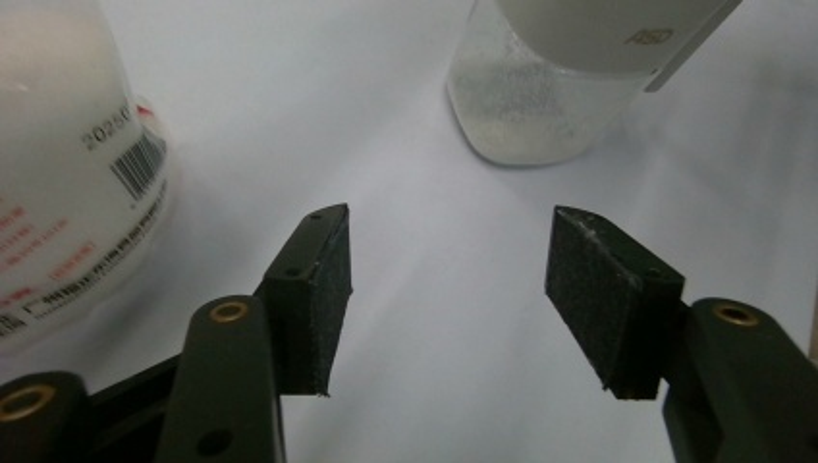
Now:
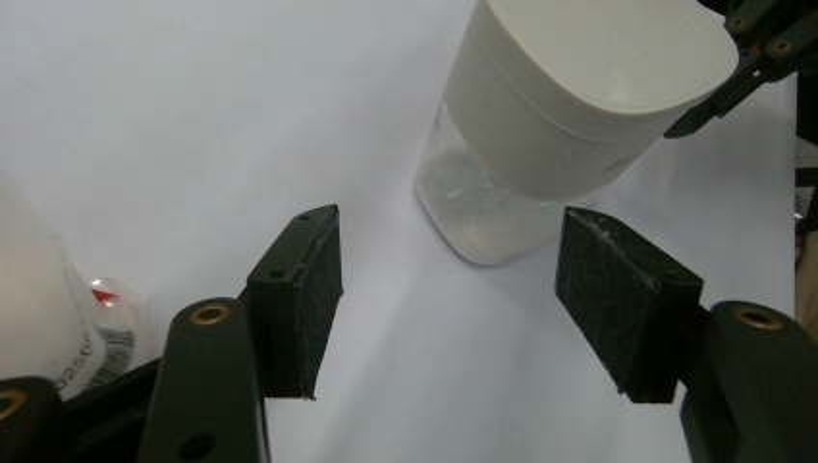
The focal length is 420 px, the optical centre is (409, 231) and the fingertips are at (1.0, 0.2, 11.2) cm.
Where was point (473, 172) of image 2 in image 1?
[508, 73]
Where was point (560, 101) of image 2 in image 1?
out of view
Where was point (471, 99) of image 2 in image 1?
out of view
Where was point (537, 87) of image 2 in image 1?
out of view
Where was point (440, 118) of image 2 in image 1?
[475, 8]
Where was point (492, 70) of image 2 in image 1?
out of view
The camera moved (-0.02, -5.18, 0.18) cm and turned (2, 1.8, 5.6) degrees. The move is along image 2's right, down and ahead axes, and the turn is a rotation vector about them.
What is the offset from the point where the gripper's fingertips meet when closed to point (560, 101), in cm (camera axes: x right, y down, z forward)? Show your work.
In image 1: out of view, so can't triangulate
Depth by eye ~ 13.5 cm
Right of the camera = (x - centre x) * depth / focal length = (560 - 409) * 13.5 / 420 = 4.9 cm
Down from the camera = (y - centre y) * depth / focal length = (101 - 231) * 13.5 / 420 = -4.2 cm
From the fingertips = (right, down, depth) - fingertips = (4.9, -4.2, 13.5) - (1.0, 0.2, 11.2) = (3.9, -4.4, 2.3) cm
If I closed now, would that point be between the fingertips? no
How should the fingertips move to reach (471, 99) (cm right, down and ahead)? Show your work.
In image 1: out of view, so can't triangulate
Depth by eye ~ 15.6 cm
Right of the camera = (x - centre x) * depth / focal length = (471 - 409) * 15.6 / 420 = 2.3 cm
Down from the camera = (y - centre y) * depth / focal length = (99 - 231) * 15.6 / 420 = -4.9 cm
From the fingertips = (right, down, depth) - fingertips = (2.3, -4.9, 15.6) - (1.0, 0.2, 11.2) = (1.3, -5.1, 4.4) cm
If I closed now, would that point be between the fingertips? no
